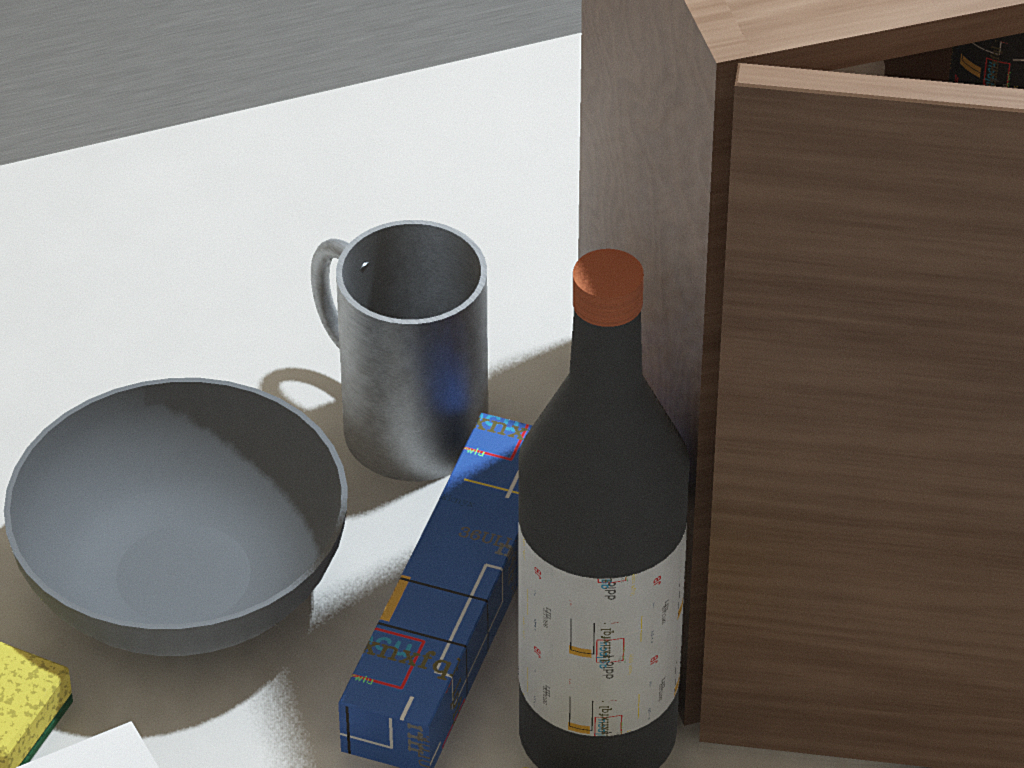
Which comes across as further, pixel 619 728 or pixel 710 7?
pixel 619 728

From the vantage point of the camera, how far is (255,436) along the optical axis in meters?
1.85

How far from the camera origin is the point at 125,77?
3506 mm

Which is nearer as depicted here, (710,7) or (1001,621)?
(710,7)

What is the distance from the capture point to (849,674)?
5.568 feet

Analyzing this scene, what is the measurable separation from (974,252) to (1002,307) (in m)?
0.03

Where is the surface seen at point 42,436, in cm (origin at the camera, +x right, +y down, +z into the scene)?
(-23.2, 2.6, 181.3)

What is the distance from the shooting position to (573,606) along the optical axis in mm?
1641

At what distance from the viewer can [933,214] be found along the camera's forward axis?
1488 millimetres

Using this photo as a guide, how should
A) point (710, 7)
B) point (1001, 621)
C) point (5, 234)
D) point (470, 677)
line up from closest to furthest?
point (710, 7), point (1001, 621), point (470, 677), point (5, 234)

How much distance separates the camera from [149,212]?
6.610 feet

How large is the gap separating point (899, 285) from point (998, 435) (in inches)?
3.77

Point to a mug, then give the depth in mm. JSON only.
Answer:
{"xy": [407, 364], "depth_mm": 1812}

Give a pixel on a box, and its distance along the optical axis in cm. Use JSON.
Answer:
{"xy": [441, 609], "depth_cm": 176.1}

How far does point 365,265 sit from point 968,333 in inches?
16.34

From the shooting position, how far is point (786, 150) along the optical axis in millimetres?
1475

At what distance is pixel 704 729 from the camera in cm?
174.1

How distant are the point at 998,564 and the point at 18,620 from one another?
494 mm

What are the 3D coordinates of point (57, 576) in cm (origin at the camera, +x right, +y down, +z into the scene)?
(-22.4, 9.5, 180.2)
